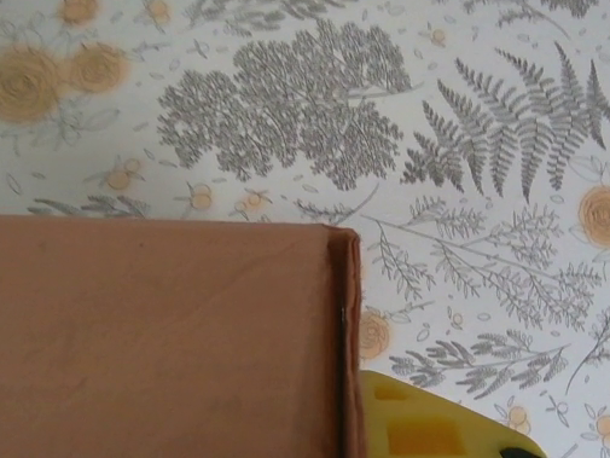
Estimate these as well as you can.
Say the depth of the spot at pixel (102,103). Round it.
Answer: It's 11 in away.
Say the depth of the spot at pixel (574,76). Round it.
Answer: It's 12 in away.
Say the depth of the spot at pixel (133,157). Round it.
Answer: It's 11 in away.
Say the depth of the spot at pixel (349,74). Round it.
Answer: It's 11 in away.
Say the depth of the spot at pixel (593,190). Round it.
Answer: It's 12 in away.
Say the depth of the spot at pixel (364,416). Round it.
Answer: It's 3 in away.
